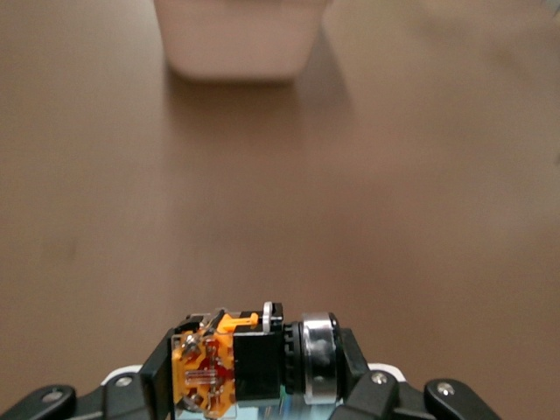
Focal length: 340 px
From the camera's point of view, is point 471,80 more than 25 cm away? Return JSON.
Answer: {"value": true}
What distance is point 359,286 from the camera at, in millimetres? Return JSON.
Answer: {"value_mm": 339}
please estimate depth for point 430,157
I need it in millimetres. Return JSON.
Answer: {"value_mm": 450}
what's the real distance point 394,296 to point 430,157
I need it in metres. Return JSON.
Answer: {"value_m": 0.210}
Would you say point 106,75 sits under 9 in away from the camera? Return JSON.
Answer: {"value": false}
